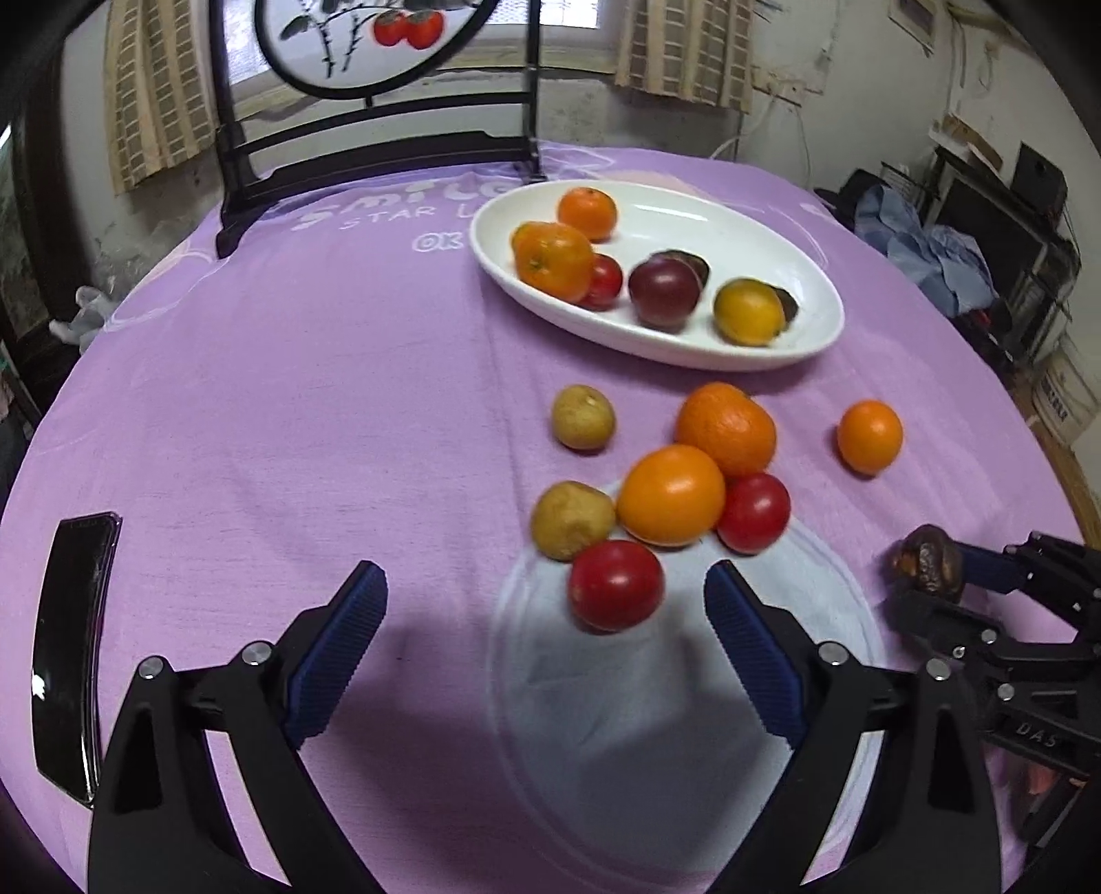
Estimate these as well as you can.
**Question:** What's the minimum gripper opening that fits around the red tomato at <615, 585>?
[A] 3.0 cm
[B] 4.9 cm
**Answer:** [A]

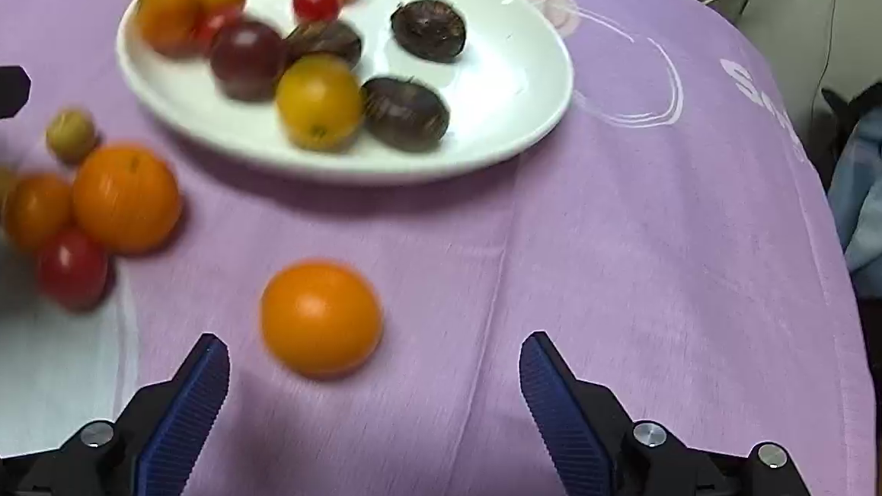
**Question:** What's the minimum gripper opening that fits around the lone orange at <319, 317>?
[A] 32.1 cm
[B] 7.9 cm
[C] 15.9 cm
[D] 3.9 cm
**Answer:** [D]

